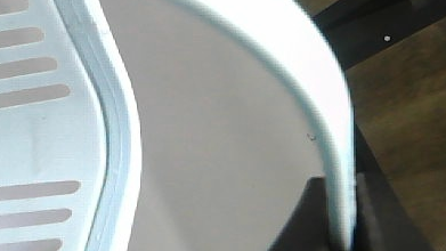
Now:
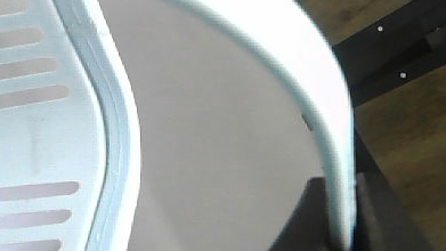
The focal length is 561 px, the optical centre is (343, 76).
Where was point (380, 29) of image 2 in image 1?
out of view
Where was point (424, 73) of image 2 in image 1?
[408, 36]
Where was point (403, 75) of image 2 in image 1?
[387, 38]
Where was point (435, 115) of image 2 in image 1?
[417, 79]
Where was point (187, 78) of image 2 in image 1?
[174, 36]
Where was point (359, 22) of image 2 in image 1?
out of view
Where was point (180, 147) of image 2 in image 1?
[163, 100]
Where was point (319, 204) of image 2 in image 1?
on the gripper
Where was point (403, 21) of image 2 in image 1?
out of view
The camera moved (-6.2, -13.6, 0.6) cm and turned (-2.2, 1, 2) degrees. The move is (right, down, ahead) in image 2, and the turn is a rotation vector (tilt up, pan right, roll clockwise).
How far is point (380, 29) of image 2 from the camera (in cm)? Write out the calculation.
In image 1: out of view, so can't triangulate
Estimated depth: about 127.7 cm
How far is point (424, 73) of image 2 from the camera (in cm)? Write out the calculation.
In image 1: (408, 36)
Lens distortion: small
Corrected for the turn = (408, 36) rotated by (2.2, -1, -2) degrees = (396, 12)
Disparity in y = 12 - 73 = -61 px
Pixels from centre = 12 - 76 = -64 px
Depth = (focal length * move down - pixels from centre * move ahead) / disparity = (561 * (-13.6) - (-64) * 0.6) / (-61) = (-7629.6 - (-38.4)) / (-61) = -7591.2 / (-61) = 124.4 cm
